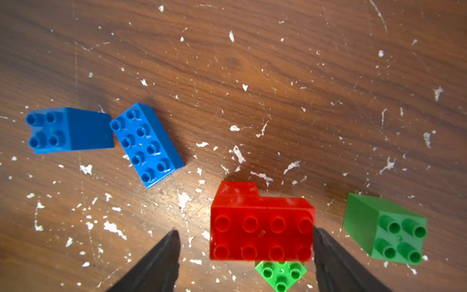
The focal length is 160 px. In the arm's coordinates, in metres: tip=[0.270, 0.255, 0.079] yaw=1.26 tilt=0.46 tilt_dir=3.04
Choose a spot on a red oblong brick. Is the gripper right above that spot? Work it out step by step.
Red oblong brick: at (261, 235)
Spot straight below the gripper: (241, 240)
Gap right in the picture ~ 0.011 m
Gap up in the picture ~ 0.004 m
Picture right, in the arm's axes = (cos(yaw), sin(yaw)) = (cos(1.26), sin(1.26)) = (0.306, 0.952)
Picture up, in the arm's axes = (-sin(yaw), cos(yaw)) = (-0.952, 0.306)
Move = gap right * picture right + gap up * picture up = 0.011 * (0.306, 0.952) + 0.004 * (-0.952, 0.306) = (0.000, 0.012) m
Target = tip + move = (0.270, 0.255) + (0.000, 0.012) = (0.270, 0.267) m
Distance to move = sqrt(0.000**2 + 0.012**2) = 0.012 m
Lined up (within 0.02 m)? 0.012 < 0.02, so yes
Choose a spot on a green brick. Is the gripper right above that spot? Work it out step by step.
Green brick: at (280, 274)
Spot straight below the gripper: (241, 240)
Gap right in the picture ~ 0.027 m
Gap up in the picture ~ -0.048 m
Picture right, in the arm's axes = (cos(yaw), sin(yaw)) = (cos(1.26), sin(1.26)) = (0.306, 0.952)
Picture up, in the arm's axes = (-sin(yaw), cos(yaw)) = (-0.952, 0.306)
Move = gap right * picture right + gap up * picture up = 0.027 * (0.306, 0.952) + (-0.048) * (-0.952, 0.306) = (0.054, 0.011) m
Target = tip + move = (0.270, 0.255) + (0.054, 0.011) = (0.324, 0.266) m
Distance to move = sqrt(0.054**2 + 0.011**2) = 0.055 m
Lined up (within 0.02 m)? 0.055 >= 0.02, so no
